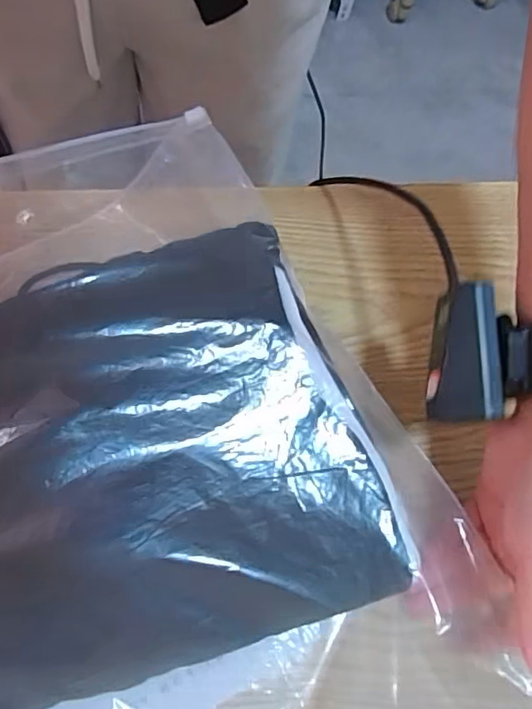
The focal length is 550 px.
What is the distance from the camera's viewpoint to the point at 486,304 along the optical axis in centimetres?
28.8

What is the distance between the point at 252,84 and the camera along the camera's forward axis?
1.593ft

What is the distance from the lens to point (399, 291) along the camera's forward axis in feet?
1.340

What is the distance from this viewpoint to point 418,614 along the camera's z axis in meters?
0.311

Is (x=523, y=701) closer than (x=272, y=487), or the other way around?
(x=272, y=487)

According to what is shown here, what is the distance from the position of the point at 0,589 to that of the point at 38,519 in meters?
0.035

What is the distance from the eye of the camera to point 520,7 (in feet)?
5.161

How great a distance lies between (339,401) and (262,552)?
0.092 metres

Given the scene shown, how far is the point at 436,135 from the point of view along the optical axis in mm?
1502

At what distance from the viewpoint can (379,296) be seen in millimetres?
401

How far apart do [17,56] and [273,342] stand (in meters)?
0.326

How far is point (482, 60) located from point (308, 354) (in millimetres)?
1547

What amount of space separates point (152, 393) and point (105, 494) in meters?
0.056

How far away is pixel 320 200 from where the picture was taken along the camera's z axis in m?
0.429

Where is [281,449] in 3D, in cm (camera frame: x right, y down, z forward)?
(0.5, 5.2, 28.1)

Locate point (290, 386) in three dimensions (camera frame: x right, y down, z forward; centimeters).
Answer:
(1.0, 2.0, 29.1)

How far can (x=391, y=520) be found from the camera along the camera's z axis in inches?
11.24

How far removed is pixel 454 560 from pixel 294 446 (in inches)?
4.47

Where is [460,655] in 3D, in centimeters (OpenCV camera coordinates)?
(10.5, 17.1, 30.5)
